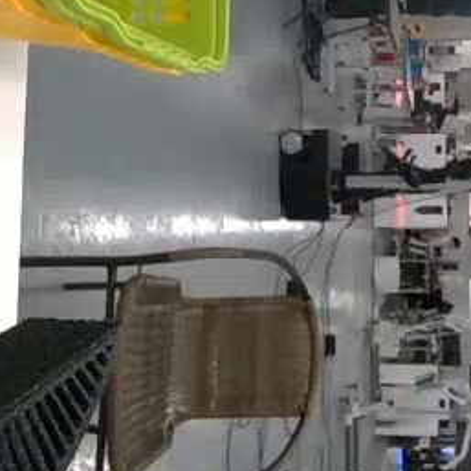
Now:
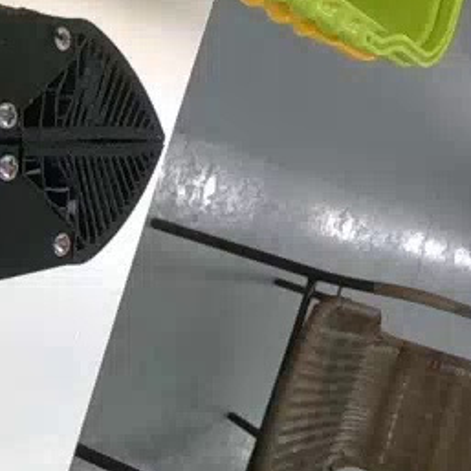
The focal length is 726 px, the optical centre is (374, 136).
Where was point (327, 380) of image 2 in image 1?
[148, 352]
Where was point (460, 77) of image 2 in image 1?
hidden
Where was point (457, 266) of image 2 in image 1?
[229, 230]
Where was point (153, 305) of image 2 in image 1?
out of view
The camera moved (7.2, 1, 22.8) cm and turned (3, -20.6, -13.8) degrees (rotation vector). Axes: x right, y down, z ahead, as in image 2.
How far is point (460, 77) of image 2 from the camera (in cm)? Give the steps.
In image 1: hidden, so can't triangulate
Depth by eye ≈ 296.7 cm
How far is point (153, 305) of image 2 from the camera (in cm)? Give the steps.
In image 1: out of view, so can't triangulate
Depth by eye ≈ 158.4 cm
